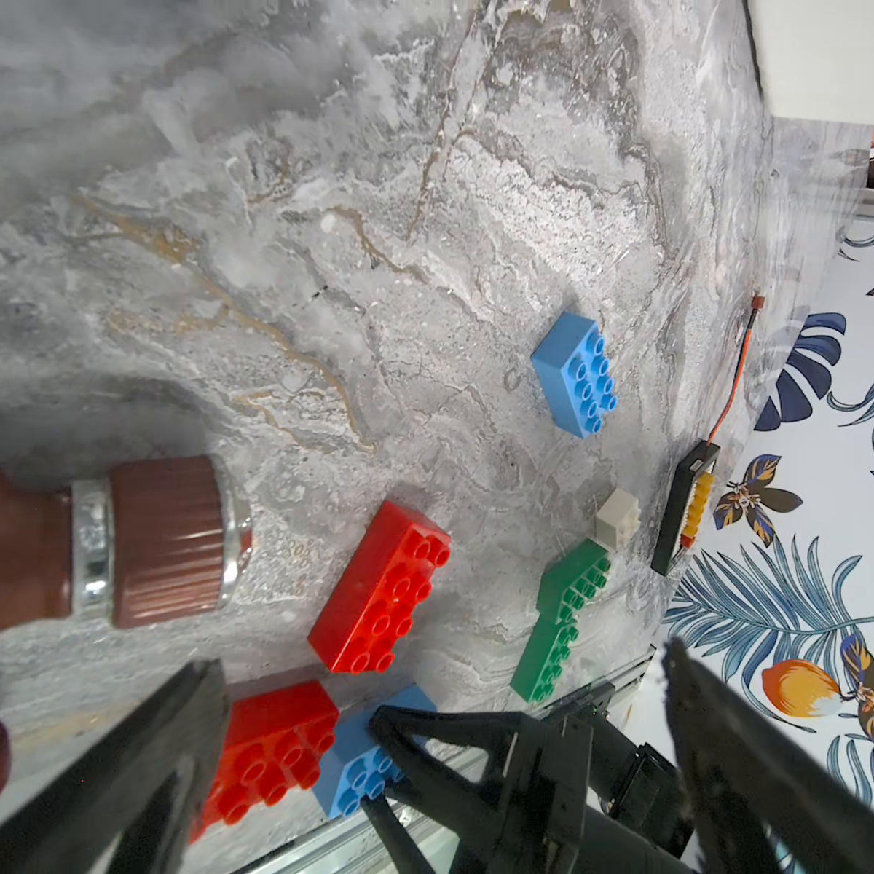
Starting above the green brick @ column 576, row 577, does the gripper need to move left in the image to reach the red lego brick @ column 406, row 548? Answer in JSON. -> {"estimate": "yes"}
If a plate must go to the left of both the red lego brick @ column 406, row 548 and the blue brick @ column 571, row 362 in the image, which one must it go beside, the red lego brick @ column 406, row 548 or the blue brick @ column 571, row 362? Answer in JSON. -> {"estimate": "the red lego brick"}
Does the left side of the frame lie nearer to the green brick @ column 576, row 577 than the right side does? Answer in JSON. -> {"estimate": "no"}
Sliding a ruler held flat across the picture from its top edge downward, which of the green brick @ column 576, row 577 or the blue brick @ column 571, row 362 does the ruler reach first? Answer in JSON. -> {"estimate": "the blue brick"}
